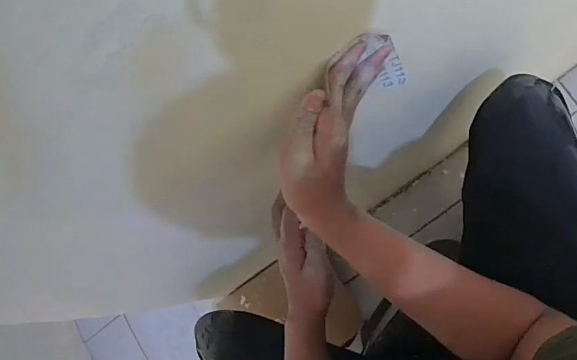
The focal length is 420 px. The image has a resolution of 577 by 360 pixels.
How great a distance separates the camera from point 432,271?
1.198ft

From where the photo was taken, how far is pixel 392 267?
380mm

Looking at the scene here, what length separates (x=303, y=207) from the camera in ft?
1.241

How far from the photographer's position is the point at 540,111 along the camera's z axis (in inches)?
17.96

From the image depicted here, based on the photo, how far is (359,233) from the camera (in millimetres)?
377

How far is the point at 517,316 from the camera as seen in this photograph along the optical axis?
1.098 feet

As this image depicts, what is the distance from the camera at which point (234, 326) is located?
0.635 metres

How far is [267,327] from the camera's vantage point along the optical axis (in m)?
0.598
